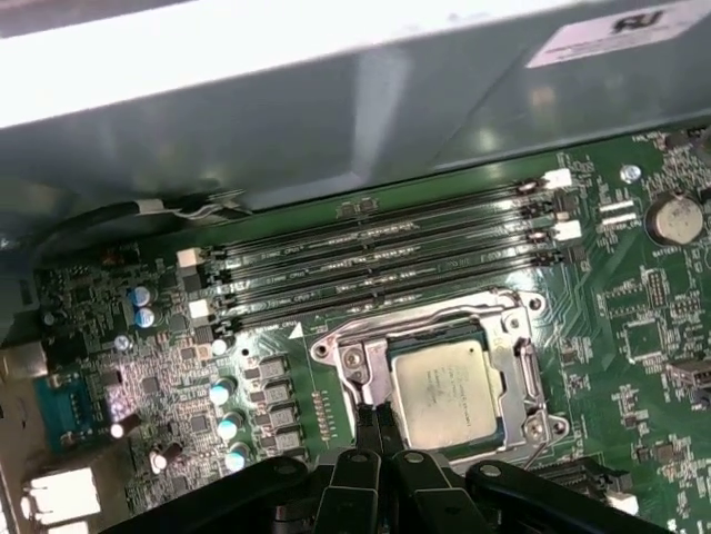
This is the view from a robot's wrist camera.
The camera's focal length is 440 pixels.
Can you tell if the cpu @ (447, 389) is more than 9 centimetres away from the camera? If it isn't there, say "None".
=> yes
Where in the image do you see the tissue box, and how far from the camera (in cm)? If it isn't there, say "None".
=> None
How far off is the motherboard @ (644, 323) from pixel (190, 221) (cm)? If it isn't there, say "None".
=> 20.4 centimetres
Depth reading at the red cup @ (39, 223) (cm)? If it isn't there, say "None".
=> None
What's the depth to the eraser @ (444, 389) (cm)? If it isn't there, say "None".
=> None
